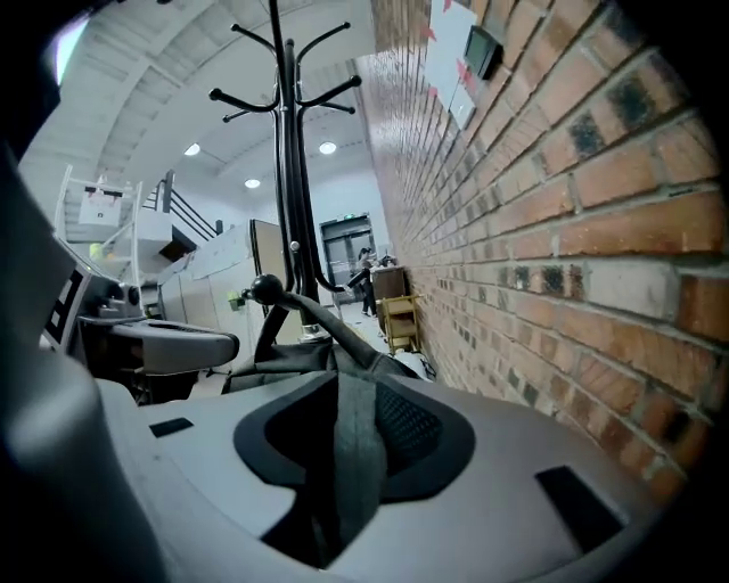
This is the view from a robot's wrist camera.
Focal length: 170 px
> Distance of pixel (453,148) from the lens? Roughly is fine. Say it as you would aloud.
Thirty-nine centimetres
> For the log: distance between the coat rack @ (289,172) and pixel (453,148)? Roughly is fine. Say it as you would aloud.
Forty-nine centimetres
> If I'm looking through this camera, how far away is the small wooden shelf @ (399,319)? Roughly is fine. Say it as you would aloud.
One hundred eighty-five centimetres
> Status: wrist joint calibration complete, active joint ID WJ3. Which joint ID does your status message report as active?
The active joint ID is WJ3.
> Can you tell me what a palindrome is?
A palindrome is a word or phrase that reads the same forwards and backwards, such as 'level'.
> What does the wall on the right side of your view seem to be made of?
Brick
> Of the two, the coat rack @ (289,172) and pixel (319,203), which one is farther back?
Pixel (319,203)
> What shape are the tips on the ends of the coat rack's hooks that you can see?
Round, like small balls
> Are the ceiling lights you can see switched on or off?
Switched on
